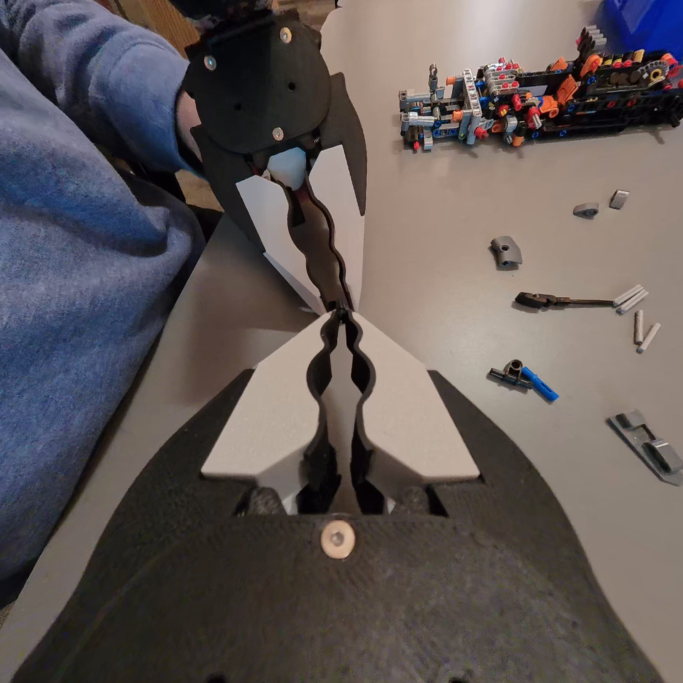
In this picture, how far from the camera is the blue sleeve at (132, 89)?
[A] 0.211m
[B] 0.150m
[C] 0.107m
[A] 0.211m
depth of the black connector at (513, 373)
[A] 1.310m
[B] 0.176m
[C] 0.344m
[D] 0.671m
[B] 0.176m
dist the blue sleeve at (132, 89) to the grey panel at (646, 447)?
[A] 0.402m
[B] 0.825m
[C] 1.695m
[A] 0.402m
Range to pixel (257, 415)?
[A] 0.043m
[B] 0.077m
[B] 0.077m
Estimate how far from the lens the grey panel at (646, 447) is.
[A] 0.152m
[B] 0.259m
[C] 0.754m
[D] 0.442m
[A] 0.152m
Which one is closer up, pixel (358, 544) or pixel (9, 188)?
[A] pixel (358, 544)
[B] pixel (9, 188)
[A] pixel (358, 544)
